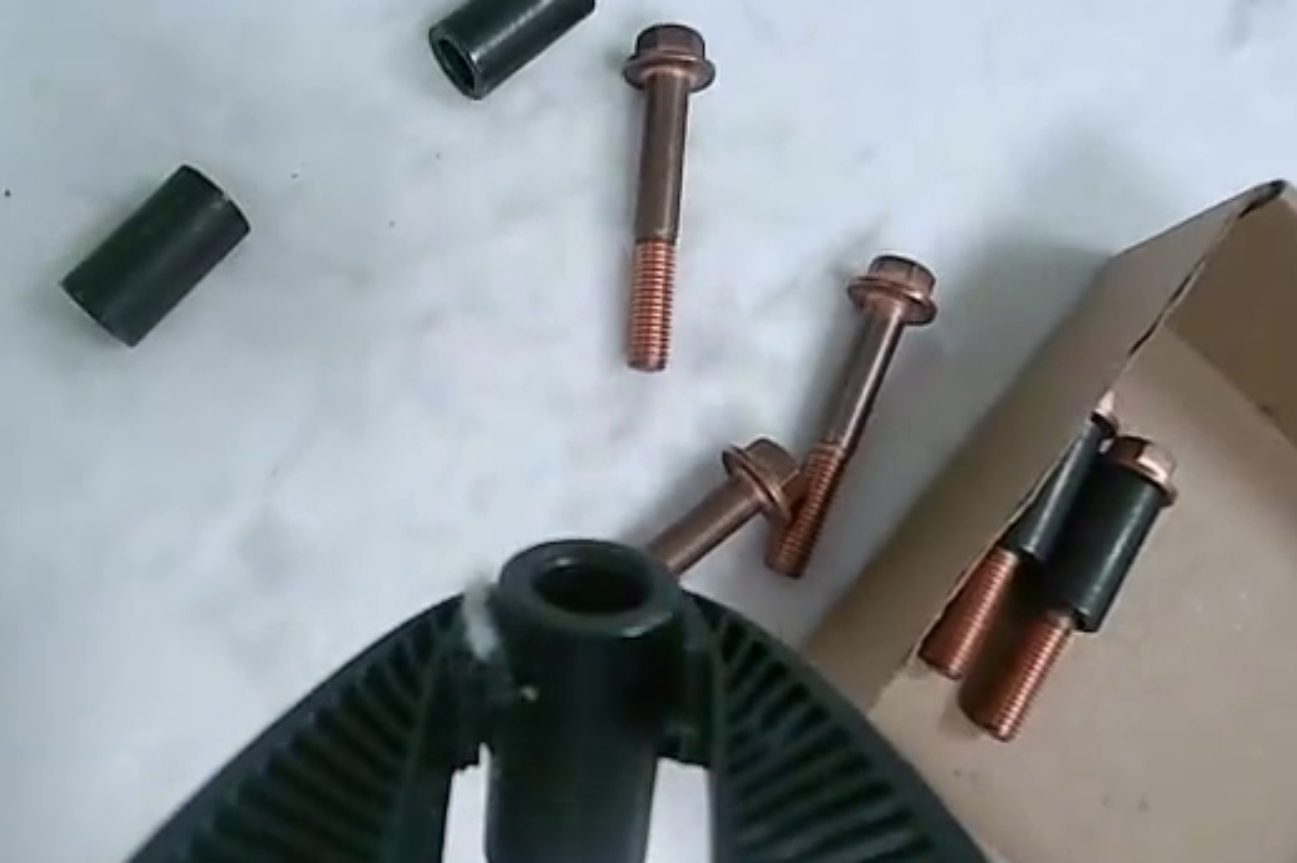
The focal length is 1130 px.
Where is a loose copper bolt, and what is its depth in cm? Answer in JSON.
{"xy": [658, 199], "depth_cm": 24.8}
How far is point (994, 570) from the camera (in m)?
0.247
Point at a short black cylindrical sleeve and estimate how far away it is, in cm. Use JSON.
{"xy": [583, 776], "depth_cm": 11.9}
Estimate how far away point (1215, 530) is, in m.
0.273
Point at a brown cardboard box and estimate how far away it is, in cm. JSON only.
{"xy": [1285, 691], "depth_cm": 27.1}
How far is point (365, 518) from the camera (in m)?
0.232
